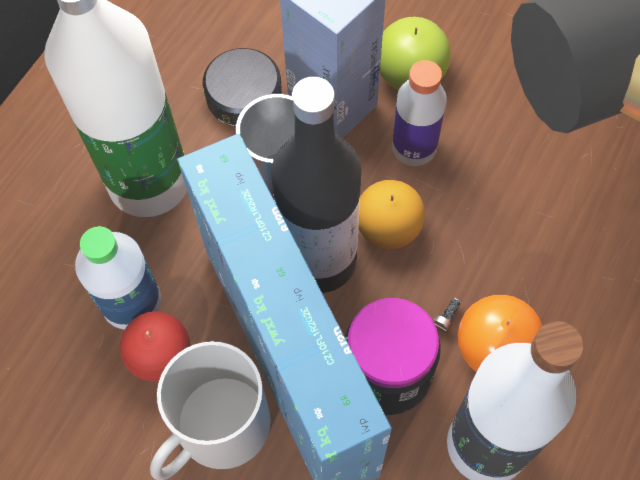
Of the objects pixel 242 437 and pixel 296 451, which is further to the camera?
pixel 296 451

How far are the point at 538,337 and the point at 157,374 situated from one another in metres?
0.396

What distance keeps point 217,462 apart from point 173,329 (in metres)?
0.128

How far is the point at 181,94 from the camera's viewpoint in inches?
40.32

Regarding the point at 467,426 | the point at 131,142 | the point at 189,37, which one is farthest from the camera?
the point at 189,37

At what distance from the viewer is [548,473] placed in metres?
0.846

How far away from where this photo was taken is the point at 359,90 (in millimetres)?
946

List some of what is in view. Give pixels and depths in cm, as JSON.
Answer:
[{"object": "box", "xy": [285, 316], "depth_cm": 70.3}, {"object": "can", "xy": [239, 82], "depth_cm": 98.8}]

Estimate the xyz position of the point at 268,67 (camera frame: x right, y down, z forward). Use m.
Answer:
(-0.056, -0.187, 0.995)

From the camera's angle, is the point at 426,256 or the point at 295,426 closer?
the point at 295,426

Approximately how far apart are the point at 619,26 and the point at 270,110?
0.397 metres

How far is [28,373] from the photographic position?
35.16 inches

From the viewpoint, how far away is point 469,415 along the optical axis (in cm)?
72.2

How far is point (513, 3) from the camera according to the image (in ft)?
3.508

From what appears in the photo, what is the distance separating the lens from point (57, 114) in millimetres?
1016

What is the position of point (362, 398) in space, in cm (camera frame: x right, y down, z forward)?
(3.1, 11.7, 67.5)

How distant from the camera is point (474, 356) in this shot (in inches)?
33.05

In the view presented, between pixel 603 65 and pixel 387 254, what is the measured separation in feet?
1.269
